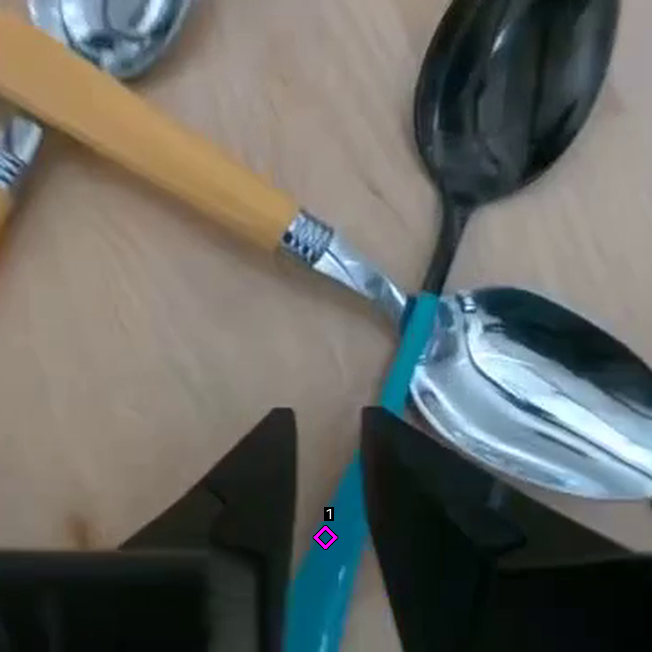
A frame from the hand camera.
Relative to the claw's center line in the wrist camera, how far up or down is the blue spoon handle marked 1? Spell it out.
three centimetres down

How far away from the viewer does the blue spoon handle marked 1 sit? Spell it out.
twelve centimetres

